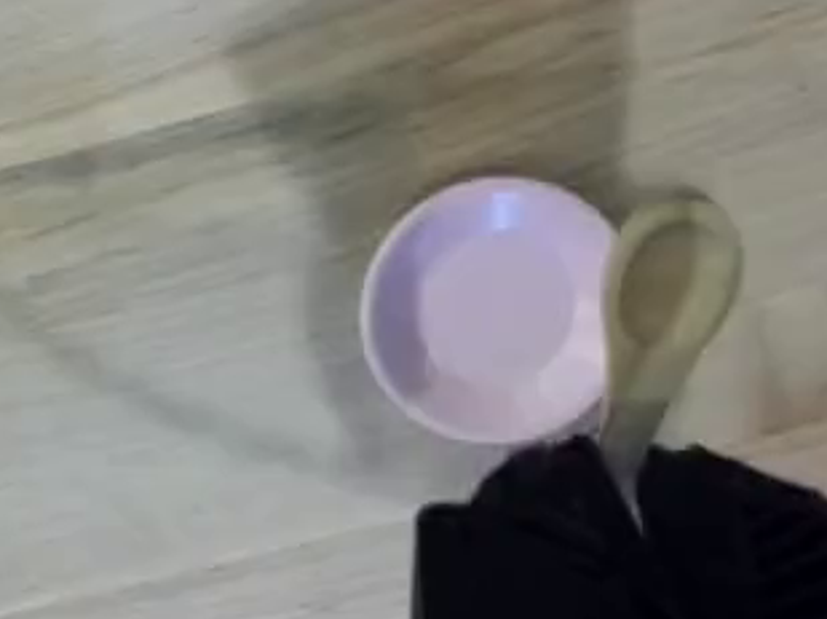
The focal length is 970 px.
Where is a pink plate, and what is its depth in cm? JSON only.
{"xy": [480, 304], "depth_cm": 27.6}
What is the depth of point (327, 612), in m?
0.324
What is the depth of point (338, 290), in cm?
28.0
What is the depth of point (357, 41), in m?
0.253
